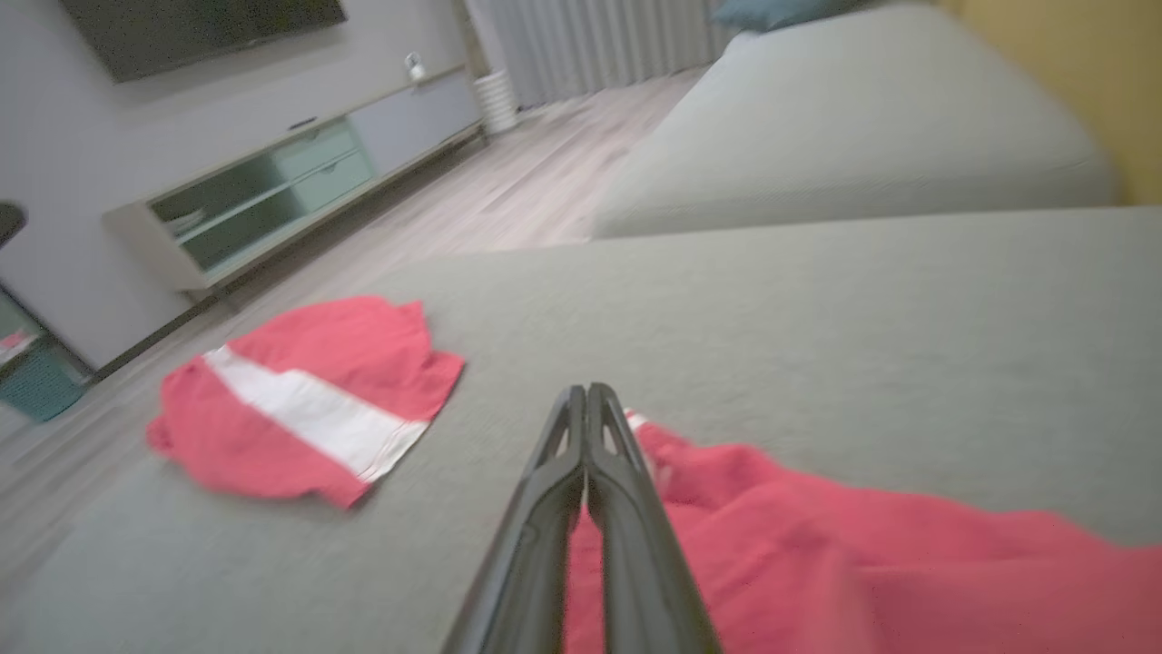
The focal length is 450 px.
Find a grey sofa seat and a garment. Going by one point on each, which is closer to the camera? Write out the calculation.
Grey sofa seat: pixel (921, 351), depth ≈ 20.1 cm
Garment: pixel (300, 407), depth ≈ 29.3 cm
Depths: 20.1 < 29.3
Closer: grey sofa seat
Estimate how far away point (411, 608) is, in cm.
18.8
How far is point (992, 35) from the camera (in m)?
0.773
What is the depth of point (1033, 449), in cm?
15.3
